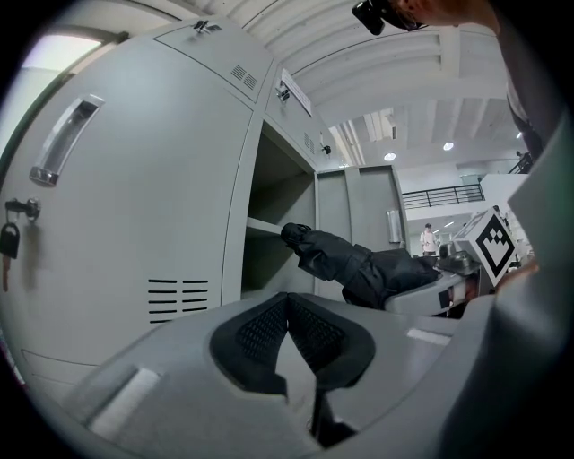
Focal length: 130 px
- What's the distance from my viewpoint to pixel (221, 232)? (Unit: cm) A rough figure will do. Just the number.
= 17
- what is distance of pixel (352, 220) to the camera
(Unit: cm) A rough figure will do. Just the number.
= 36
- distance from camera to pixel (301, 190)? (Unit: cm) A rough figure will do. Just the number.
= 48
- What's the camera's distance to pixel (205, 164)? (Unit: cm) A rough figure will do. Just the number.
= 15
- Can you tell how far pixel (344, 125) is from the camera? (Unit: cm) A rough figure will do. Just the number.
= 349
